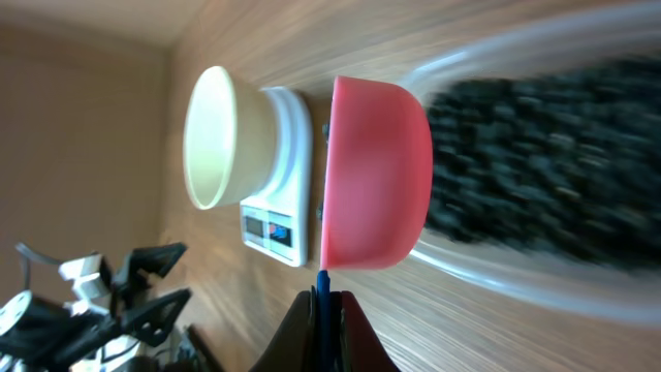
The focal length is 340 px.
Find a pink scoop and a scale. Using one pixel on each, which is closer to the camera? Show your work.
Pink scoop: at (379, 171), depth ≈ 9.0 cm
Scale: at (274, 210), depth ≈ 42.9 cm
Compare the depths: 9.0 < 42.9
Closer to the camera: pink scoop
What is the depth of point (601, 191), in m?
0.15
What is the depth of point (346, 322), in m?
0.07
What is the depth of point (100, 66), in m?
0.96
